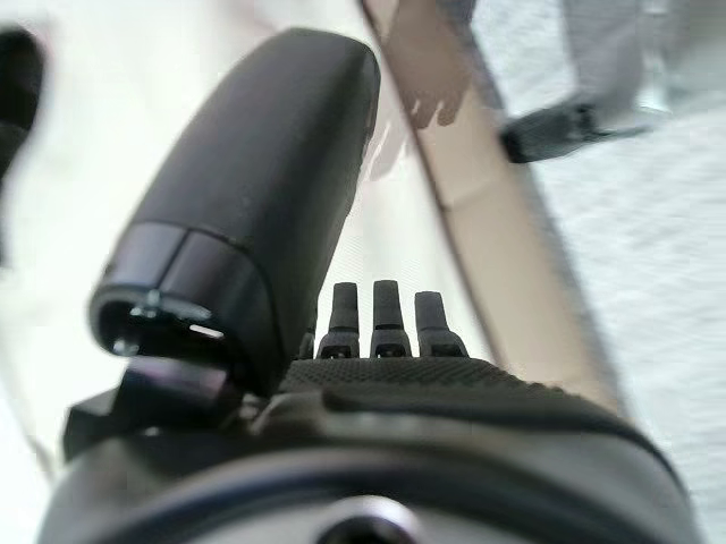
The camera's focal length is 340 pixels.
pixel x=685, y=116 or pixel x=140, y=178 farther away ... pixel x=685, y=116
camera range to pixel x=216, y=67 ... 9.2 inches
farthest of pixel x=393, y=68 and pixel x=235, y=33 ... pixel x=393, y=68
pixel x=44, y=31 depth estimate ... 10.2 inches
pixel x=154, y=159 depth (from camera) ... 9.6 inches
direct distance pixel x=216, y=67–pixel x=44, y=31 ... 5.9 inches
